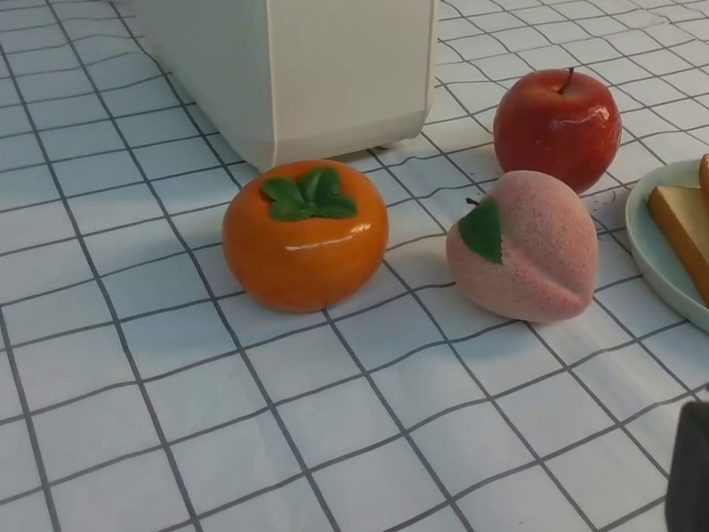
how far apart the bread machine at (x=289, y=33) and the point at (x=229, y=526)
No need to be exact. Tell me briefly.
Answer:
Estimated: 26 centimetres.
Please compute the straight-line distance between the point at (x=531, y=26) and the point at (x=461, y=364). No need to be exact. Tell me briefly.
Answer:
The distance is about 47 centimetres.
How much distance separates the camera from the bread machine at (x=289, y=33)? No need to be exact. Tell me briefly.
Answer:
About 45 centimetres.
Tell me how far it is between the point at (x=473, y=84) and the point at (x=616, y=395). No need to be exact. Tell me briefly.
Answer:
That's roughly 34 centimetres.
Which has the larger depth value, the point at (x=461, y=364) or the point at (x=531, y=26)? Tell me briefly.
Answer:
The point at (x=531, y=26) is further away.
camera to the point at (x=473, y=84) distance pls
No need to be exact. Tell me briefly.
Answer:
The depth is 66 centimetres.
